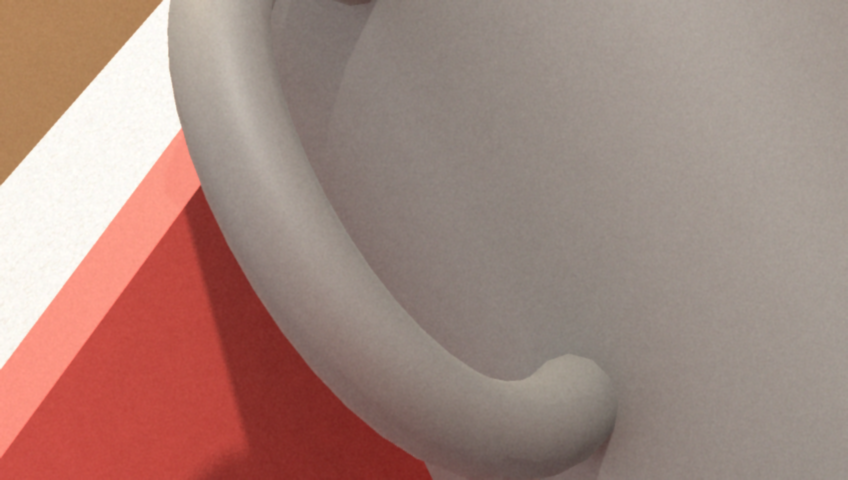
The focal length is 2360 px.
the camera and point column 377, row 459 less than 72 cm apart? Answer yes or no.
Yes
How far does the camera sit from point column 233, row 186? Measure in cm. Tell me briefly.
21.3 cm.
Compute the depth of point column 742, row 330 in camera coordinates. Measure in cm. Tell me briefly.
It's about 23.3 cm away.
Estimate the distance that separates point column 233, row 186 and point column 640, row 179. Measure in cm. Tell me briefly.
4.5 cm
